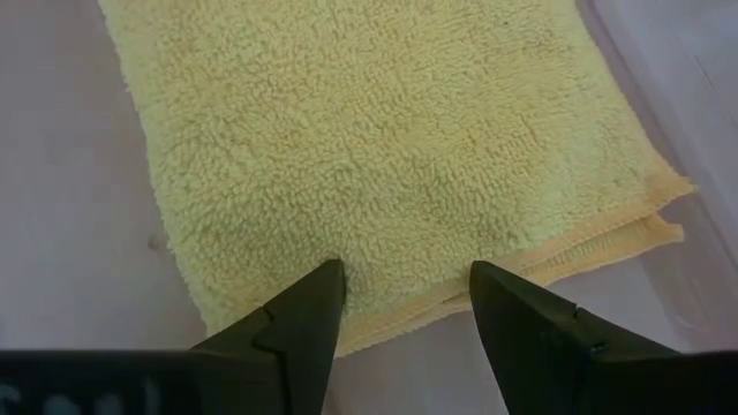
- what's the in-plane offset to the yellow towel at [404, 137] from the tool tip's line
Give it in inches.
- left: 0.0 in and up: 1.4 in
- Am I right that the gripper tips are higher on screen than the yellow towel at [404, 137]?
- no
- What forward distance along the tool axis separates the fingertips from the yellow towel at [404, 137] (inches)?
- 0.6 in
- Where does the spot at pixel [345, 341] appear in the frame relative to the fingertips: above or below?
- below
